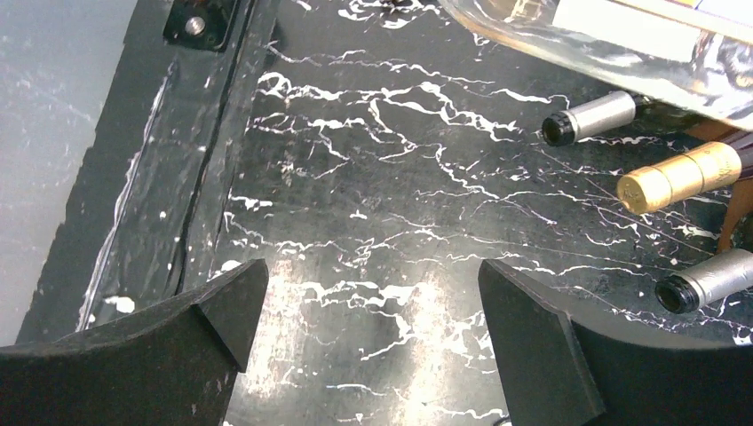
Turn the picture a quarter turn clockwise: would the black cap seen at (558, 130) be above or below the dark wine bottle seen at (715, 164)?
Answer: above
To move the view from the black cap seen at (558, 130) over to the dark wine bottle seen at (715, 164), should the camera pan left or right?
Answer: right
